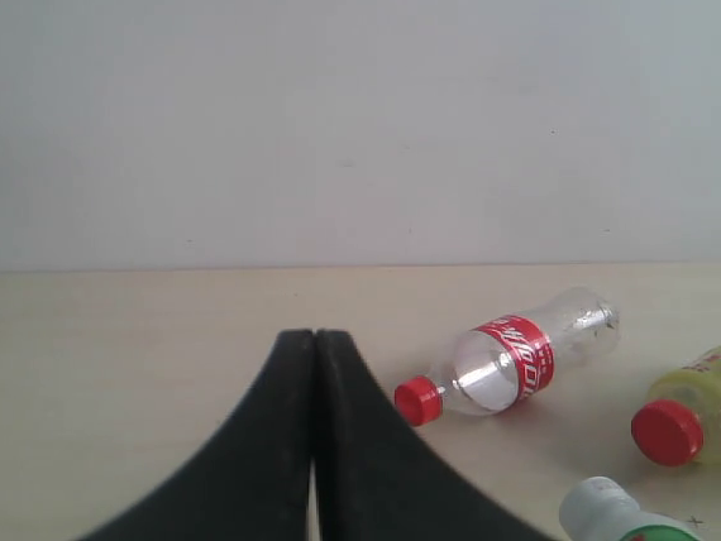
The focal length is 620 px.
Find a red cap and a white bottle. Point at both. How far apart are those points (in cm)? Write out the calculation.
Red cap: pixel (665, 430), depth ≈ 41.7 cm
White bottle: pixel (598, 512), depth ≈ 32.0 cm
Difference in the image plane ≈ 8.8 cm
Depth difference = 41.7 - 32.0 = 9.7 cm
Straight-line distance = √(difference in the image plane² + depth difference²) = √(8.8² + 9.7²) = 13.1 cm
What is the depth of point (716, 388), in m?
0.420
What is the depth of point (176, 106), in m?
0.604
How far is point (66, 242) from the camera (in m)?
0.649
